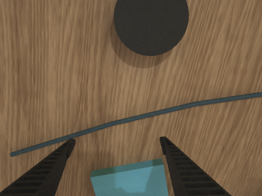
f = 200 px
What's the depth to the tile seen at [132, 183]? 17.0 centimetres.
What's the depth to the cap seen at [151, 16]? 11.3 centimetres.
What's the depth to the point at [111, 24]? 13.0 centimetres.
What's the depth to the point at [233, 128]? 16.3 centimetres.
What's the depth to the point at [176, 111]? 15.5 centimetres.
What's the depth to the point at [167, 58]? 13.9 centimetres.
